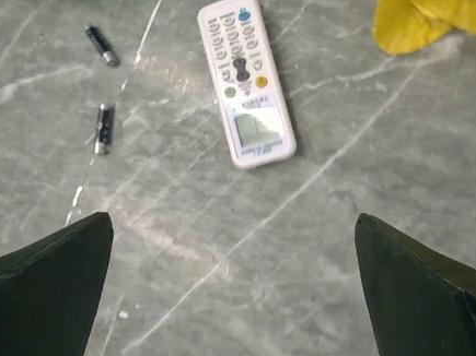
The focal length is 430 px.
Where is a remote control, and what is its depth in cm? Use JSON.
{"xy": [256, 121], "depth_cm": 31.7}
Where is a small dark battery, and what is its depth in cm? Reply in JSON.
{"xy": [105, 114], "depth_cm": 36.7}
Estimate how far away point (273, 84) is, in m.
0.315
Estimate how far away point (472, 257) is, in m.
0.296
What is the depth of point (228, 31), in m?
0.326
